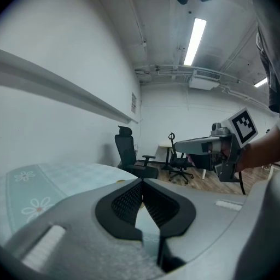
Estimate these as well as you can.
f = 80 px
the depth at the spot at pixel <125, 164>?
[A] 1.22 m
[B] 1.73 m
=> A
Depth estimate for the spot at pixel <138, 80>, please.
[A] 1.46 m
[B] 2.73 m
[C] 0.78 m
=> B
What is the direct line distance between the spot at pixel <163, 111> and the spot at pixel <88, 84>?
[A] 0.27 m
[B] 2.58 m
[C] 1.21 m
[D] 0.57 m
=> B
Estimate depth: the spot at pixel <157, 125>.
[A] 0.63 m
[B] 2.90 m
[C] 1.35 m
[D] 6.23 m
=> B
